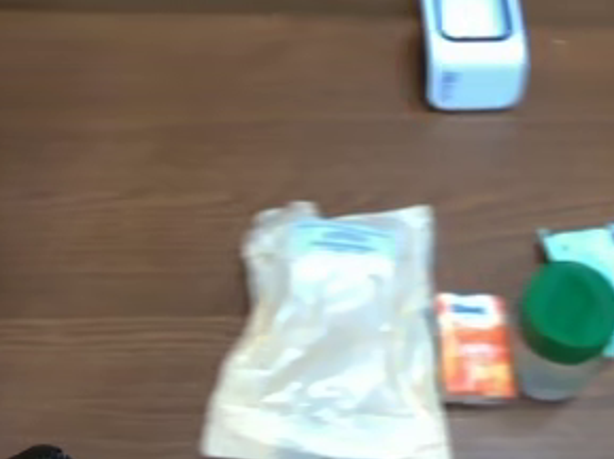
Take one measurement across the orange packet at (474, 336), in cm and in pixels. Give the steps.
True size: about 7.6 cm
Edge pixels: (472, 296), (479, 402)
Apparent size = sqrt((479 - 472)^2 + (402 - 296)^2) = 106 px
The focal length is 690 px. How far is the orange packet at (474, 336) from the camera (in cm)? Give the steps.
Depth = focal length * true size / apparent size = 690 * 7.6 / 106 = 49.5 cm
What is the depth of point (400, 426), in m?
0.457
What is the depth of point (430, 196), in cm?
60.3
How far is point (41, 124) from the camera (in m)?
0.619
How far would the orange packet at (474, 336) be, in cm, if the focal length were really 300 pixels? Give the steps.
Depth = focal length * true size / apparent size = 300 * 7.6 / 106 = 21.5 cm
